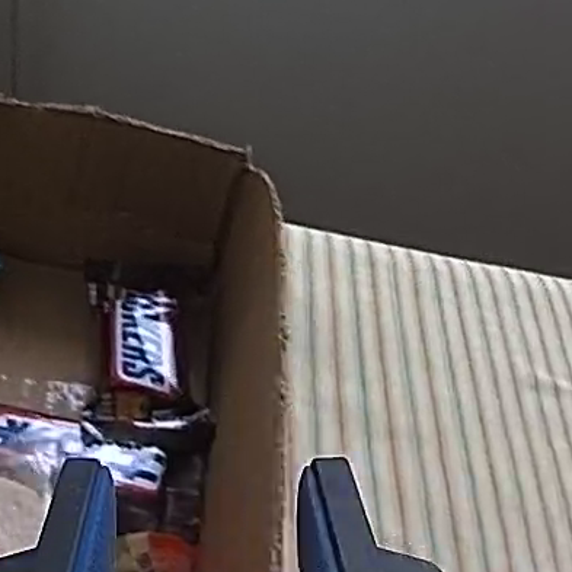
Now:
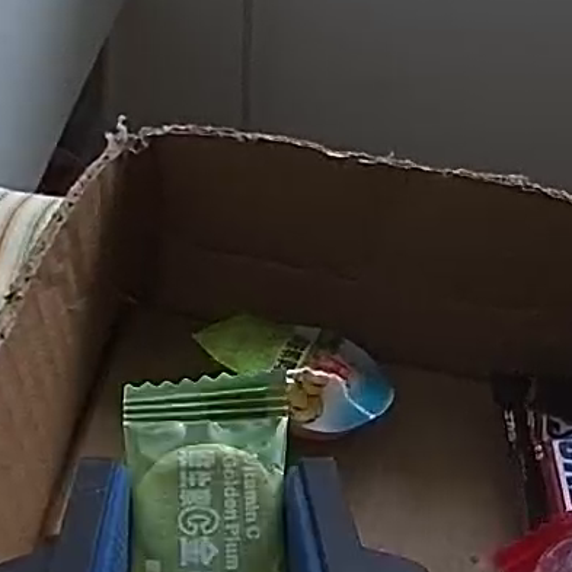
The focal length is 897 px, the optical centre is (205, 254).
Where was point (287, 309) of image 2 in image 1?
out of view
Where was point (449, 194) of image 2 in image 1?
[43, 122]
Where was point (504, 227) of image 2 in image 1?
[87, 146]
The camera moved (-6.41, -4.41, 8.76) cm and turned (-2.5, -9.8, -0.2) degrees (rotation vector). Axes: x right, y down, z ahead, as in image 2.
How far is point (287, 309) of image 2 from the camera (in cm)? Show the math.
Same point in image 1: out of view, so can't triangulate
Estimated depth ≈ 24.5 cm
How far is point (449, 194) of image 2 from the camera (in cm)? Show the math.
Same point in image 1: (43, 122)
Lens distortion: too large to triangulate
Estimated depth ≈ 21.7 cm
